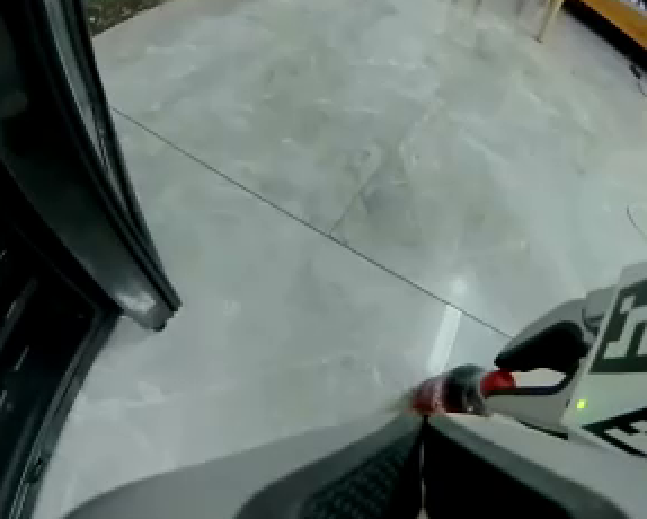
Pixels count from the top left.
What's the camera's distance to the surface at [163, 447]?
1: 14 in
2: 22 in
1
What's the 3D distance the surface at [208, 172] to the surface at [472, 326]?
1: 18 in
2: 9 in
1
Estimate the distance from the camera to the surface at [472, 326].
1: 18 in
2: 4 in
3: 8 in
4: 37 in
1
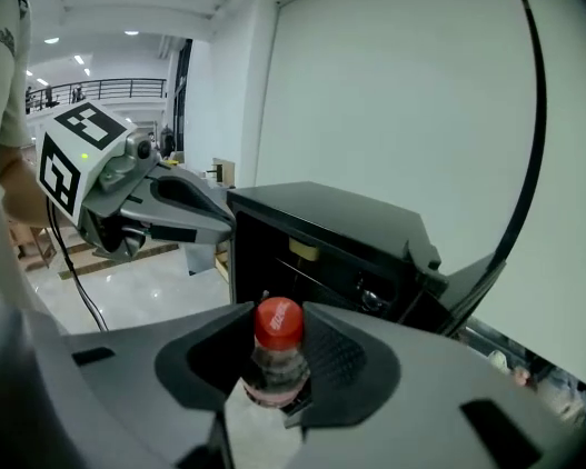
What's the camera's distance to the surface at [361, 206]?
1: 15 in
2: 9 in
1
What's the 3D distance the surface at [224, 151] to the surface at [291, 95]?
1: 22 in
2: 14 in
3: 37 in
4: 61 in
3
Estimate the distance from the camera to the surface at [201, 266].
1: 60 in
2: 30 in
1
